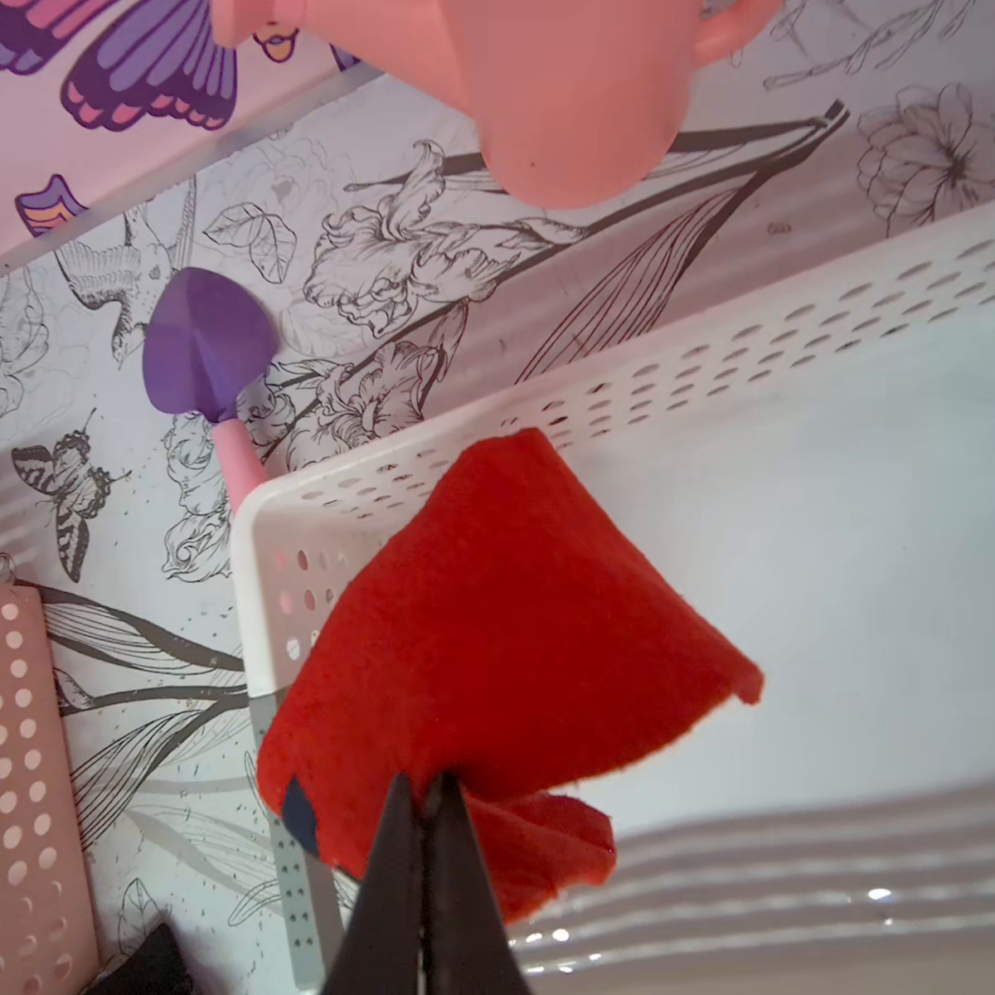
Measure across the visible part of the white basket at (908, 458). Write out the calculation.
Actual span ~ 16.7 cm
Edges: (719, 307), (820, 804)
Apparent span = sqrt((820 - 719)**2 + (804 - 307)**2) = 507 px
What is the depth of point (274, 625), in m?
0.191
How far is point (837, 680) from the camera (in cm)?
20.1
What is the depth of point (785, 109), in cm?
24.3
